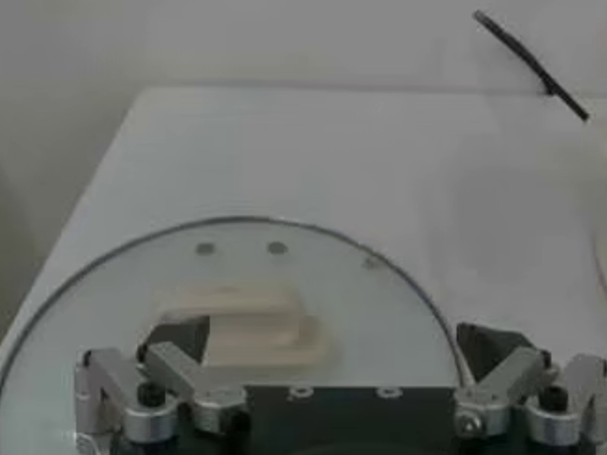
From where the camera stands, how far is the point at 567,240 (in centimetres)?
48.3

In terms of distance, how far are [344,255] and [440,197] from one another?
118 millimetres

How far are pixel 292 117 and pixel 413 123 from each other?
4.80 inches

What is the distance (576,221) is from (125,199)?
37.5cm

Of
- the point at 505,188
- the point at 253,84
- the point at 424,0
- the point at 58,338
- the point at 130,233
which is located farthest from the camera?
the point at 253,84

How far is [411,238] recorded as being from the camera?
48.3 cm

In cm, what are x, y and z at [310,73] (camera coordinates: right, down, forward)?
(0.8, -16.7, 65.4)

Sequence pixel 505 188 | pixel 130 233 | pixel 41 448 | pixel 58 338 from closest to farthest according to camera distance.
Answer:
pixel 41 448
pixel 58 338
pixel 130 233
pixel 505 188

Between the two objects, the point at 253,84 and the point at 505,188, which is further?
the point at 253,84

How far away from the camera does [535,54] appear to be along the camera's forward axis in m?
0.635

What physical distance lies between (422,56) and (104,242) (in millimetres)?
377

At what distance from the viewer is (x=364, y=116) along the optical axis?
24.39 inches

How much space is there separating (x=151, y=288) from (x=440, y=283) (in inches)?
8.14

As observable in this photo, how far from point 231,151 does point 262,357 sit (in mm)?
265

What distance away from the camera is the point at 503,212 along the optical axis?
0.510 metres

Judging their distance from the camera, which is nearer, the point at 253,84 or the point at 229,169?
the point at 229,169

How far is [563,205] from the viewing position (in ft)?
1.695

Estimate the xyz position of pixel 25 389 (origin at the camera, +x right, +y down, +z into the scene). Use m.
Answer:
(-0.168, 0.097, 0.374)

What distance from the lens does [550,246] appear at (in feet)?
1.573

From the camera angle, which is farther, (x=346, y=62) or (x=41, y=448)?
(x=346, y=62)

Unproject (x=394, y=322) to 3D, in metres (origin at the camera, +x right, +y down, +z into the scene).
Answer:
(0.060, 0.062, 0.410)

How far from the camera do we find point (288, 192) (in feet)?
1.724

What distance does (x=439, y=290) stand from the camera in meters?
0.444
